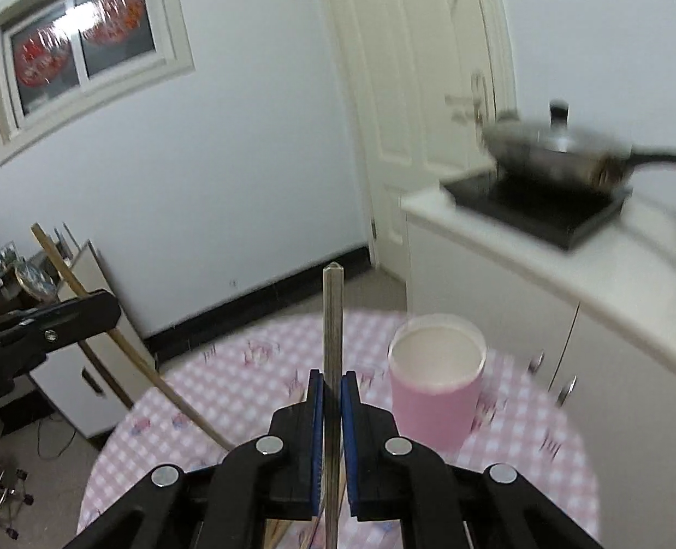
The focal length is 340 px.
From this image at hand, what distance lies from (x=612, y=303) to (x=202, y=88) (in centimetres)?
155.9

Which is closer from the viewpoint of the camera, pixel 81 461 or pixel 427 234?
pixel 427 234

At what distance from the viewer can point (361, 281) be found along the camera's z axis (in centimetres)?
182.7

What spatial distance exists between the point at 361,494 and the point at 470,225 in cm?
51.5

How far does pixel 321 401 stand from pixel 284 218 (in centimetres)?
162.5

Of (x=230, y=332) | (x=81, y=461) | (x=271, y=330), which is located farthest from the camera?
(x=230, y=332)

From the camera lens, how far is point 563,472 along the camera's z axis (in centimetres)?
22.1

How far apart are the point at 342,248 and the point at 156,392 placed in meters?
1.546

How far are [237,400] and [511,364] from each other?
1.087 ft

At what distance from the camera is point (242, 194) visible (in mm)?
1527

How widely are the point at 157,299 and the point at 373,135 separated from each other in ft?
4.316

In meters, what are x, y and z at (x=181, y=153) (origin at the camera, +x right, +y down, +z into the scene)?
(-0.688, -0.549, 1.317)

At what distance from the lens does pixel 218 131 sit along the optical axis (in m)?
1.354

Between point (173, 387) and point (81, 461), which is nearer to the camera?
point (173, 387)

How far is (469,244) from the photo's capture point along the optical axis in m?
0.498

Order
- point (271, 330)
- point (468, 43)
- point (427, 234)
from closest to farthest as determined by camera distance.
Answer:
1. point (271, 330)
2. point (427, 234)
3. point (468, 43)

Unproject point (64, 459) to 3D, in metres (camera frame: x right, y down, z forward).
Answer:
(-1.301, 0.849, 1.019)

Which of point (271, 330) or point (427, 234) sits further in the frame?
point (427, 234)

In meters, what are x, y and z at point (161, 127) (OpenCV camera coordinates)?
(-0.757, -0.653, 1.233)

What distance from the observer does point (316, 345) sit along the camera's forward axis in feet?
1.445

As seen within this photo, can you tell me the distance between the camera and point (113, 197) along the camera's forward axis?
1.246m

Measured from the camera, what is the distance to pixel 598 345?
31.9 cm

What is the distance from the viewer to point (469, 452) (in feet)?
0.889
